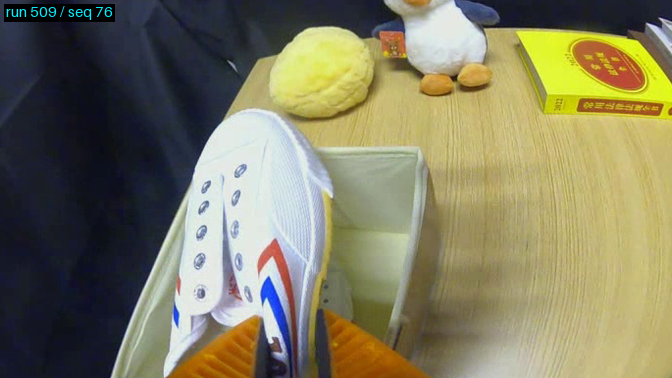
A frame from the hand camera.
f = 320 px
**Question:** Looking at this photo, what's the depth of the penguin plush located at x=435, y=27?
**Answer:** 377 mm

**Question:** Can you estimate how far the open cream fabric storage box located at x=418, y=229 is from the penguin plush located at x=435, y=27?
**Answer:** 351 mm

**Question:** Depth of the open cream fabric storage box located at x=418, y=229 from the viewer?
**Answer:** 183 mm

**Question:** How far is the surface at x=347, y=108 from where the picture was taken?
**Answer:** 475 mm

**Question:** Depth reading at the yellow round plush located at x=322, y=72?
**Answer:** 419 mm

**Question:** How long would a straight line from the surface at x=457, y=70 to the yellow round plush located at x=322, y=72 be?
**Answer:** 196 mm

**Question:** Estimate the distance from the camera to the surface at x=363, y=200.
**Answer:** 289 mm

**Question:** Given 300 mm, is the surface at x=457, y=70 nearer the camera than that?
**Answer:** no

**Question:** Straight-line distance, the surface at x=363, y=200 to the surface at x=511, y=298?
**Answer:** 191 mm

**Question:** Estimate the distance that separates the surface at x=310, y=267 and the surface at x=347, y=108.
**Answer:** 387 mm

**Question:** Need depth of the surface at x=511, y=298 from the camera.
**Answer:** 270 mm

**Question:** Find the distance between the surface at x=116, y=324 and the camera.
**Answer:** 755 mm

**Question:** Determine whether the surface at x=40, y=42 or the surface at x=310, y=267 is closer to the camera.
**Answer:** the surface at x=310, y=267

